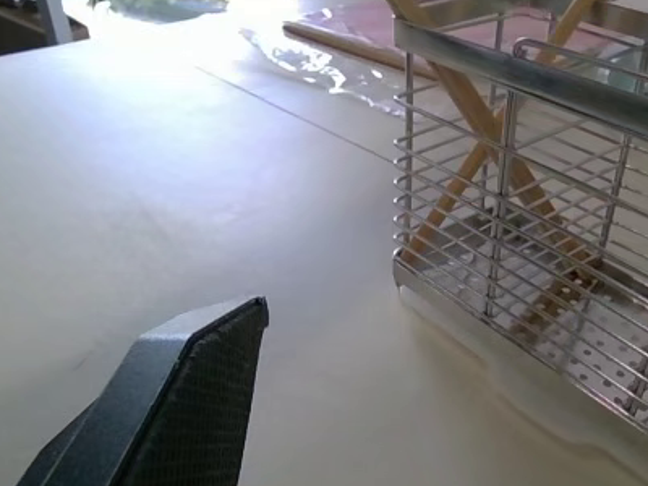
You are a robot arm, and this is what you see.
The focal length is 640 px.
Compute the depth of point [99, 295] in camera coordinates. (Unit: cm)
34.5cm.
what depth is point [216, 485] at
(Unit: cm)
7.8cm.
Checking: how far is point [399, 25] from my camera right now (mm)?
245mm.
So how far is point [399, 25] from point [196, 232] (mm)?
198mm.
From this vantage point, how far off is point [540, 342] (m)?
0.286m.
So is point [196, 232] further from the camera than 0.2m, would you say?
Yep.
